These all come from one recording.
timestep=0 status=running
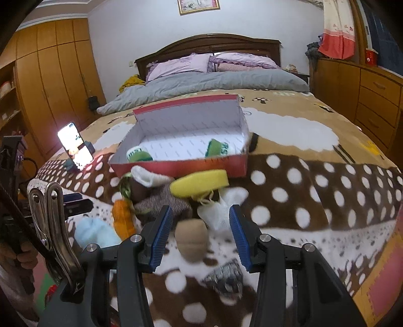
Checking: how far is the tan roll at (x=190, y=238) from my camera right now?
approx. 166mm
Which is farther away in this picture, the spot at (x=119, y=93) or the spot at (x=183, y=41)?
the spot at (x=119, y=93)
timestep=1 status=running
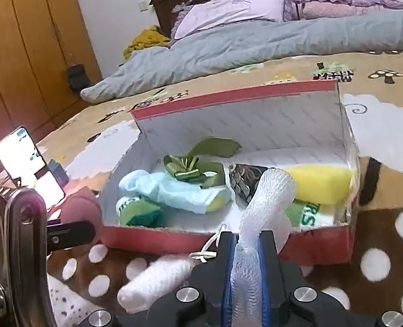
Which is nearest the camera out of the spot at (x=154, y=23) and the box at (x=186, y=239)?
the box at (x=186, y=239)
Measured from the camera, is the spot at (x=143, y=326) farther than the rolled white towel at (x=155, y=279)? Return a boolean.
false
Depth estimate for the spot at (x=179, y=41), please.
approx. 1573mm
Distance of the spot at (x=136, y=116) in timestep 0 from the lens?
approx. 377mm
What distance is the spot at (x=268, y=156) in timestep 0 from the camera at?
approx. 276mm
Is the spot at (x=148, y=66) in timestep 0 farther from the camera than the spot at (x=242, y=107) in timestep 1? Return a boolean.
true
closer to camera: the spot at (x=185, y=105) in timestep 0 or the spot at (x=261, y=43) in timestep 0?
the spot at (x=185, y=105) in timestep 0
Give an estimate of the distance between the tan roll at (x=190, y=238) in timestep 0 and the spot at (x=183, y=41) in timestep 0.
approx. 2348mm
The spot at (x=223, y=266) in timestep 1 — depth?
approx. 94mm
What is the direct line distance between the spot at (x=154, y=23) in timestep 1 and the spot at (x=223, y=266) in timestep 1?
approx. 2631mm
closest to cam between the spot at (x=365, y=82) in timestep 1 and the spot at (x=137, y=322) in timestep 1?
the spot at (x=137, y=322) in timestep 1
